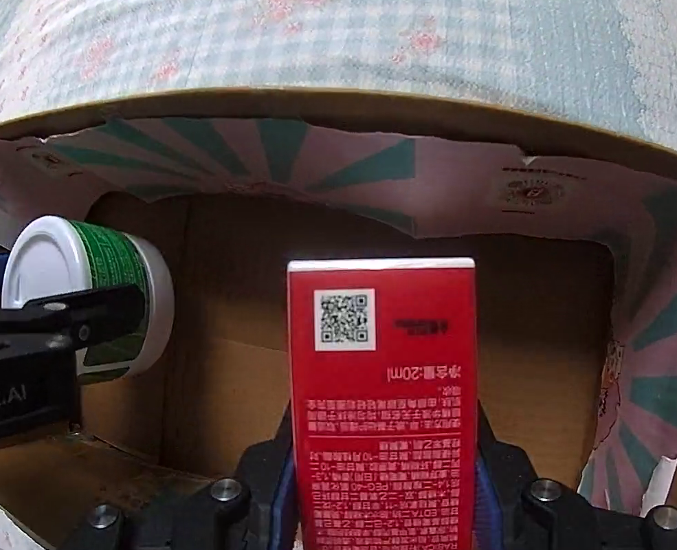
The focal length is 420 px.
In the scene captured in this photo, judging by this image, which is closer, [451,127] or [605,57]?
[451,127]

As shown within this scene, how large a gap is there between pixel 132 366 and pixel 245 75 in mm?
167

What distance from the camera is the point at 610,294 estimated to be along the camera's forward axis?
0.163 meters

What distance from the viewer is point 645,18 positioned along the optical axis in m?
0.168

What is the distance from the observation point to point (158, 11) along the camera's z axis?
25.1 centimetres

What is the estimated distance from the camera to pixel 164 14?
24.9cm

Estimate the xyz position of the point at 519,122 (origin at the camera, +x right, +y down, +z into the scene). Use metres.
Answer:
(0.044, -0.038, 0.093)

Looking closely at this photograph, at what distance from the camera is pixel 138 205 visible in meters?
0.223

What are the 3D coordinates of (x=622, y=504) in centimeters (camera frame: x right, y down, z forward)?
(9.9, 8.1, 10.7)

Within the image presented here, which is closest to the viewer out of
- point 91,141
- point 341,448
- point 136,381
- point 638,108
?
point 341,448

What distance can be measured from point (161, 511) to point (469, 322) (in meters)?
0.077

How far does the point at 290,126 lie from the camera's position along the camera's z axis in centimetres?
11.7

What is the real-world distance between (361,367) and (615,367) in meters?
0.126

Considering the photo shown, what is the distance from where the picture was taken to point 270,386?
0.656ft

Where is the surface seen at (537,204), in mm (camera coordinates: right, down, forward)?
(69, -26, 134)

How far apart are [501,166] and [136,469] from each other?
218 millimetres

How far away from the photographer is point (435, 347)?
85mm

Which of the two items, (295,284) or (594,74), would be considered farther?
(594,74)

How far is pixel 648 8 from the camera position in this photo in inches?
6.59

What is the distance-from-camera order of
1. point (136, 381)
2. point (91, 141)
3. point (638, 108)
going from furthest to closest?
1. point (136, 381)
2. point (638, 108)
3. point (91, 141)

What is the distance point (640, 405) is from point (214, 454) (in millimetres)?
201

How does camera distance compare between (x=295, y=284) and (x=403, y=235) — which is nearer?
(x=295, y=284)

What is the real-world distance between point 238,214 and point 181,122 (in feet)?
0.278
